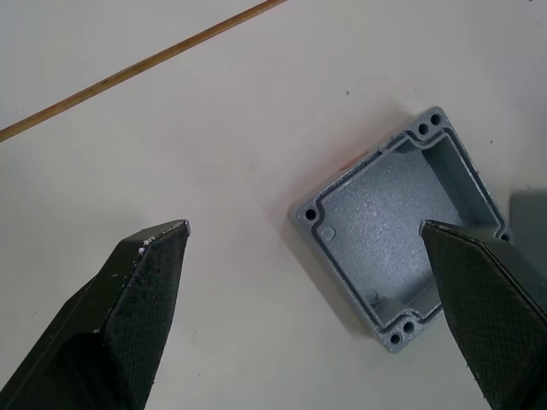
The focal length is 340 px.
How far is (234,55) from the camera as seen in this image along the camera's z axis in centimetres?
13.4

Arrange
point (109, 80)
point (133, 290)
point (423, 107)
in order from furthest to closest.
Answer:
point (423, 107) > point (109, 80) > point (133, 290)

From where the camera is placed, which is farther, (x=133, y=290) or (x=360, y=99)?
(x=360, y=99)

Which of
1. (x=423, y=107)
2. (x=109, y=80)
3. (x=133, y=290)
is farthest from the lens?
(x=423, y=107)

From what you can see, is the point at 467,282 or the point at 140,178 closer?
the point at 467,282

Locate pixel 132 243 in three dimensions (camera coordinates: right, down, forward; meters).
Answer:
(-0.031, 0.009, 0.073)

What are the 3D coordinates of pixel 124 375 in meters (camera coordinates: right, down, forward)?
(-0.027, 0.031, 0.061)

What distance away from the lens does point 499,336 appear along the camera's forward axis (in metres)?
0.066

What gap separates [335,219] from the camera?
0.460ft

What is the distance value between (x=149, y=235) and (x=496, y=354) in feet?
0.257

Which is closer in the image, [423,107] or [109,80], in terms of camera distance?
[109,80]

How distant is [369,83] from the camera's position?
145mm

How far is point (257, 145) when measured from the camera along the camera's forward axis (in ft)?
0.446

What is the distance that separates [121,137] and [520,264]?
12.6cm

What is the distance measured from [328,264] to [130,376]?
8.6cm

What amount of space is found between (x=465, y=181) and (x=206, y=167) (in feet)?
0.367

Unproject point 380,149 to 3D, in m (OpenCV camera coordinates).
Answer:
(0.043, -0.022, 0.135)

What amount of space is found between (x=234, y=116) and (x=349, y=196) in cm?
5.7

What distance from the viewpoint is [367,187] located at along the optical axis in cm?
14.3

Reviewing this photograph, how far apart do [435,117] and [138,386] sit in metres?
0.139

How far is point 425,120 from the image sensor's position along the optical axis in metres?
0.136

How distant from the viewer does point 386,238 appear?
0.147 metres

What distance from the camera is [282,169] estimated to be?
138 millimetres
